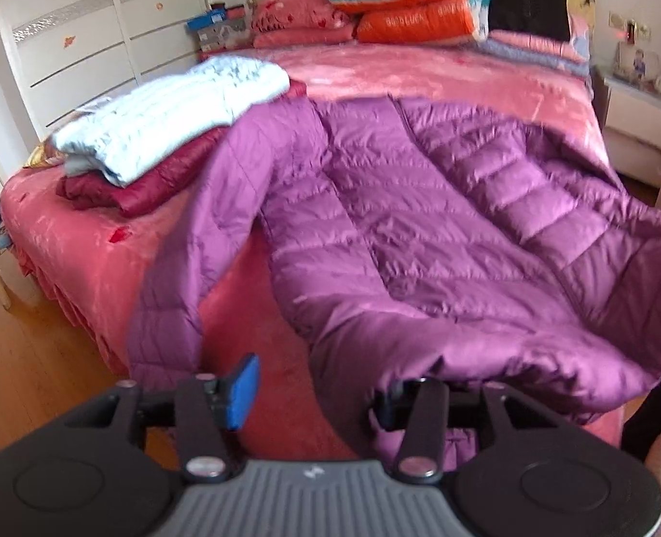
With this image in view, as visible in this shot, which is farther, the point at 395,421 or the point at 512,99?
the point at 512,99

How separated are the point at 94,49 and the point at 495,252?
98.68 inches

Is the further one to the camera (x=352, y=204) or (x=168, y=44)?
(x=168, y=44)

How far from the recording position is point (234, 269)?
365mm

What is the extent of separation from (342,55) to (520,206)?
1.146 meters

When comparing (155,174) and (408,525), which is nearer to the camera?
(408,525)

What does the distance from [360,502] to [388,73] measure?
110.6 cm

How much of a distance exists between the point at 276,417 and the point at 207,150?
43.6 centimetres

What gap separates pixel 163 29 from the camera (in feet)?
6.427

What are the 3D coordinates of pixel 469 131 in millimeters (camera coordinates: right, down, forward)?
(216, -212, 499)

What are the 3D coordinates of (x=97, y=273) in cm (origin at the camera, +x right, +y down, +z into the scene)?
(-30.0, 0.5, 39.6)

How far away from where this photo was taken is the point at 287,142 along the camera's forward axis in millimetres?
387

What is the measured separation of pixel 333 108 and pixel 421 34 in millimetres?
1053

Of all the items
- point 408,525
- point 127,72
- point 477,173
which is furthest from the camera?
point 127,72

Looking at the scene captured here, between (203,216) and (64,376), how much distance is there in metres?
0.947

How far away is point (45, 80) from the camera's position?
140.7 centimetres

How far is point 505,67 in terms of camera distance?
1.074 metres

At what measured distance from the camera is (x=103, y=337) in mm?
398

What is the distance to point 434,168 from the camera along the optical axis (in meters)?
0.461

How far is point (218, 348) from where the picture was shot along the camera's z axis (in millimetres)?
297

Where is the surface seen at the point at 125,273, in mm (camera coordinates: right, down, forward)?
(-247, 5, 383)

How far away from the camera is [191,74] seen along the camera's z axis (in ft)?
1.933

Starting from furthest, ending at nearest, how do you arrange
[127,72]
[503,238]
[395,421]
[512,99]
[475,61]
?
[127,72] → [475,61] → [512,99] → [503,238] → [395,421]
